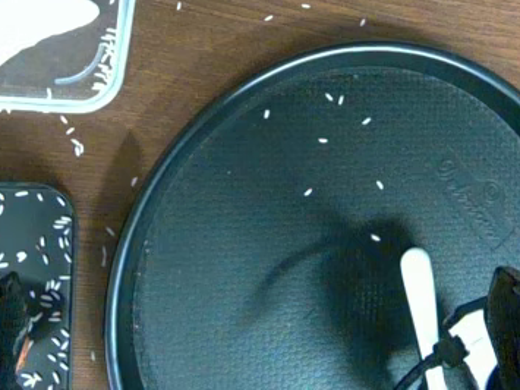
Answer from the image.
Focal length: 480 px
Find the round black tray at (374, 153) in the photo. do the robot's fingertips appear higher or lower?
The robot's fingertips are lower in the photo.
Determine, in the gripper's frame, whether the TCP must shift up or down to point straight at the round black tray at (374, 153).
Move down.
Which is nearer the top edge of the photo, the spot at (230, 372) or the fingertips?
The fingertips are nearer the top of the photo than the spot at (230, 372).
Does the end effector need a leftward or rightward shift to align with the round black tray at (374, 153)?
Confirmed: right.
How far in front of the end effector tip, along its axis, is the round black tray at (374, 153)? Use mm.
227 millimetres ahead.
